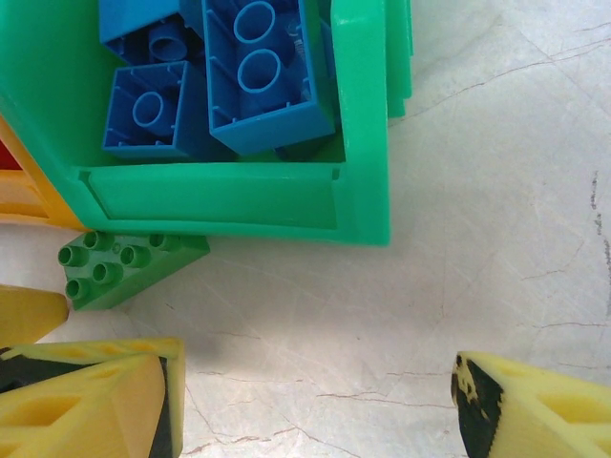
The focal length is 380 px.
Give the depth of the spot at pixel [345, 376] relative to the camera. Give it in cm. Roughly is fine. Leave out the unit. 14
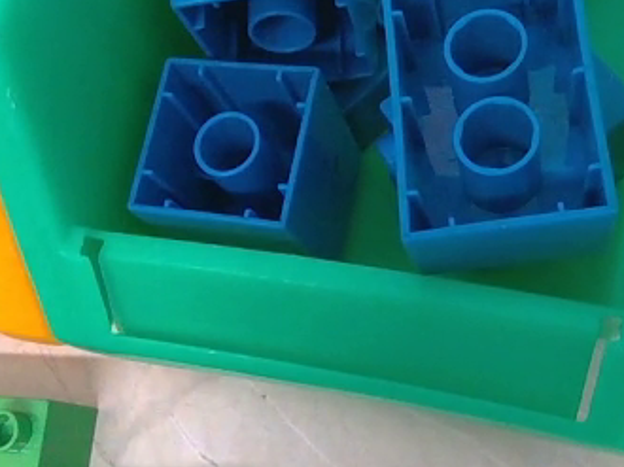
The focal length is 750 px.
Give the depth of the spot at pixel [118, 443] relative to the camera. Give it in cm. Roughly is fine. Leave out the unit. 18
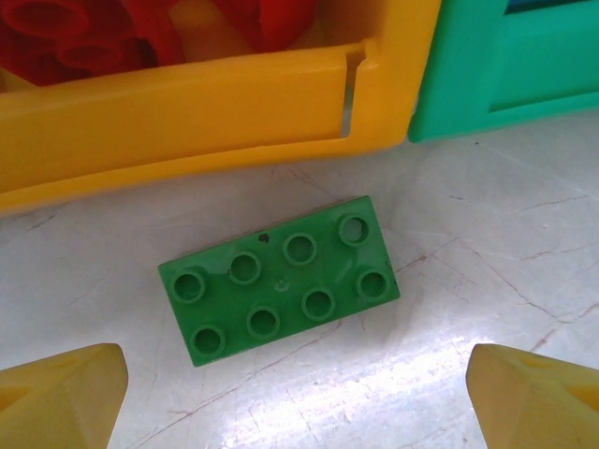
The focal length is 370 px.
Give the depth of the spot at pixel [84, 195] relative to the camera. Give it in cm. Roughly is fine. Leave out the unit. 9
